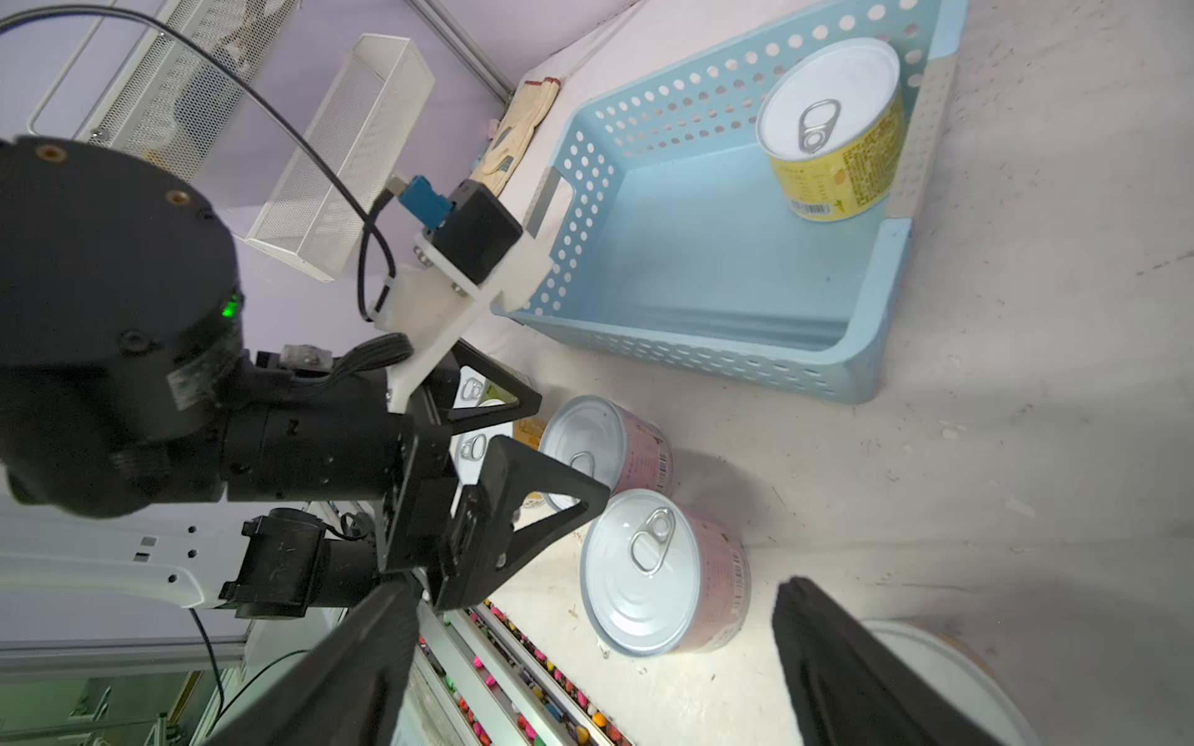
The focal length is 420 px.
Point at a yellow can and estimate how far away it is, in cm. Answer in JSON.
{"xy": [831, 128], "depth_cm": 23.7}
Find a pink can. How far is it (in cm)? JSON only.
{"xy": [594, 436], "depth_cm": 27.3}
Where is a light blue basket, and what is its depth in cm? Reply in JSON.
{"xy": [694, 278], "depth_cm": 34.2}
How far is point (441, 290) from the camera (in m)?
0.180
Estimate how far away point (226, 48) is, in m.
0.480
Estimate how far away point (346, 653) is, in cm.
7.3
